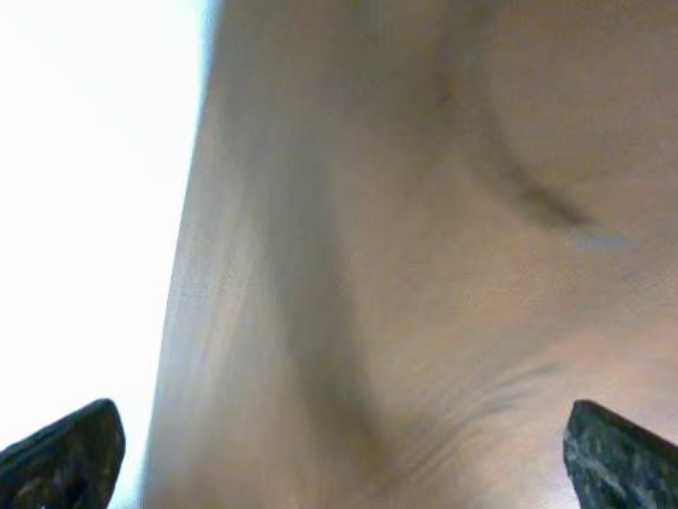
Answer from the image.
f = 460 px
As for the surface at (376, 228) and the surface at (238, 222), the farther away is the surface at (238, 222).
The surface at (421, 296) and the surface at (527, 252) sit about 9 cm from each other.
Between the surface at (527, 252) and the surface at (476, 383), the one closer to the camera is the surface at (527, 252).
